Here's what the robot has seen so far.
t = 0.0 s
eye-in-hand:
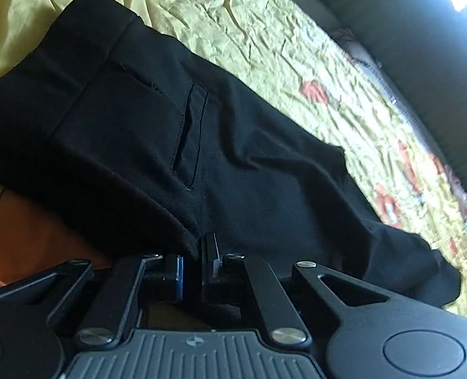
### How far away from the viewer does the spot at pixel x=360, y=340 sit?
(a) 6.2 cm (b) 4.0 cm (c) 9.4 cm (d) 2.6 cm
(a)

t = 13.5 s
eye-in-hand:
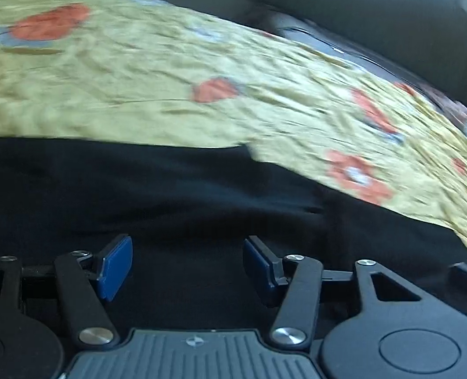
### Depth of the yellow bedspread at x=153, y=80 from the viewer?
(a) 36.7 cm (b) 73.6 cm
(a)

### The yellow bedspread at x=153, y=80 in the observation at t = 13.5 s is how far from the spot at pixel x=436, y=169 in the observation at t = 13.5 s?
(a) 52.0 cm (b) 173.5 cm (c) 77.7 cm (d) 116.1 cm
(a)

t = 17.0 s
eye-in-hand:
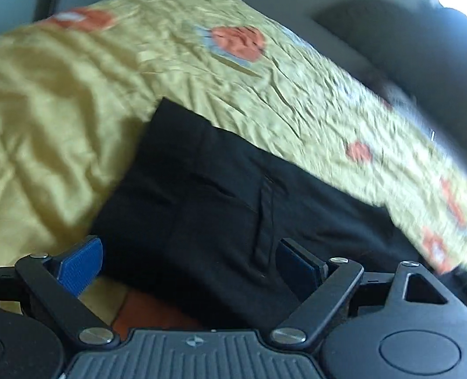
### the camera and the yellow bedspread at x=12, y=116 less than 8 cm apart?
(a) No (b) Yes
(a)

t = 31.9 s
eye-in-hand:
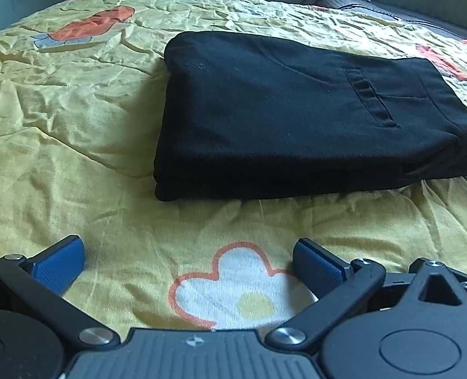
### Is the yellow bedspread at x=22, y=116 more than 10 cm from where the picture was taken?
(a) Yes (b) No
(a)

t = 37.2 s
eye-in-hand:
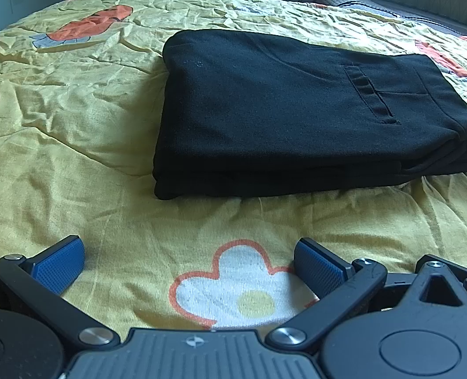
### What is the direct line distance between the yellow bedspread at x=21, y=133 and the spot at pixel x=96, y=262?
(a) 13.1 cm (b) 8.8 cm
(a)

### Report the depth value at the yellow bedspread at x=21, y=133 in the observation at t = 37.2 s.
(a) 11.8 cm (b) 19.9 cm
(b)

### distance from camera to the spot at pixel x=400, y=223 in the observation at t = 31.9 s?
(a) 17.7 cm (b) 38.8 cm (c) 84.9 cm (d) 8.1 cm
(a)

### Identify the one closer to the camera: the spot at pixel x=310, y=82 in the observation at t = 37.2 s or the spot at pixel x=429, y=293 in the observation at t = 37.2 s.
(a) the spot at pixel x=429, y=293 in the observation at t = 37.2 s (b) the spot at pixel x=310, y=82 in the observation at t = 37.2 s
(a)

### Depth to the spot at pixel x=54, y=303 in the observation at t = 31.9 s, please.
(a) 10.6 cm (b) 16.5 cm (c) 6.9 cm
(c)

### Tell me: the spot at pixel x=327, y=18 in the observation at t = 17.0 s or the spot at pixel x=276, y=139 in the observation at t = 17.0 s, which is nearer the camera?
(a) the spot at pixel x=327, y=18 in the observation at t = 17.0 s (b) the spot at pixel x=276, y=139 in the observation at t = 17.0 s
(b)

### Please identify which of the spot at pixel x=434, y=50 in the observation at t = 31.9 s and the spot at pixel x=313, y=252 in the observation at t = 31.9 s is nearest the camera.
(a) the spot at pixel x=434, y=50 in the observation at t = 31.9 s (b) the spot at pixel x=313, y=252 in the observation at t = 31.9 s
(b)

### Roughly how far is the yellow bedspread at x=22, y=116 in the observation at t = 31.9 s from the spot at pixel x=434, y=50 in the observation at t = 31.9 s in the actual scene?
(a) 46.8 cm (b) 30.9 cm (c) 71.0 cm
(c)

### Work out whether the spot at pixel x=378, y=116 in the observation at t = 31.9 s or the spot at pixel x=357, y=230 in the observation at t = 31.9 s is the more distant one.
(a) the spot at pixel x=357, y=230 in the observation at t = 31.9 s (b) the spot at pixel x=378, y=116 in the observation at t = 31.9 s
(b)

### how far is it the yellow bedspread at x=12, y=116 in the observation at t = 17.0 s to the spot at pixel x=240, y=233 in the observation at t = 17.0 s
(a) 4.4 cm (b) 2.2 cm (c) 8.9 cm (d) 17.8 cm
(d)

